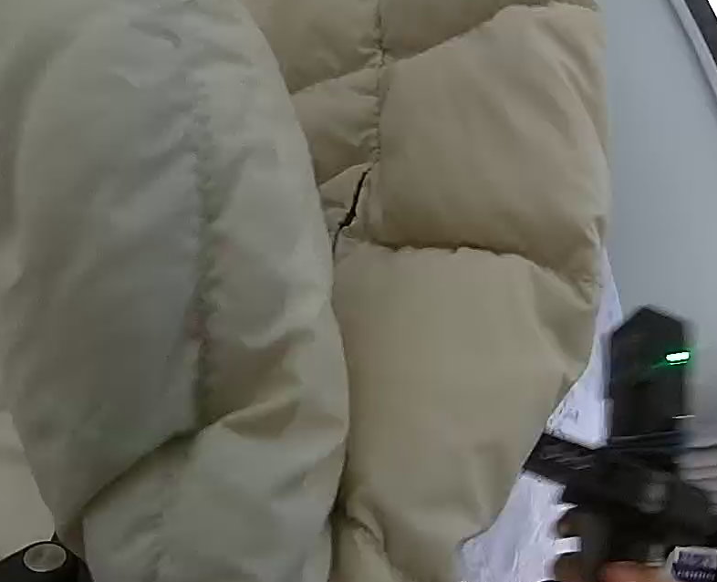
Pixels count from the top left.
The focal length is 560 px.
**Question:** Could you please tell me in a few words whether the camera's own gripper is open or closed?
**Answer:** Can't tell from this view

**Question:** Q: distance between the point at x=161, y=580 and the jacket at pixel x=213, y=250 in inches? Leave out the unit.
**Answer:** 1.5

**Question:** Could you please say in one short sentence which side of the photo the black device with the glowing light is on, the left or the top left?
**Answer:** Neither, as the black device with the glowing light is on the right side.

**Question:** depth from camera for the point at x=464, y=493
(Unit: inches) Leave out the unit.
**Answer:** 2.7

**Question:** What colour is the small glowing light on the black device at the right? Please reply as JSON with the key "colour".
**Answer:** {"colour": "green"}

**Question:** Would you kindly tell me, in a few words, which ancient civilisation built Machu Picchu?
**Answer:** The Inca

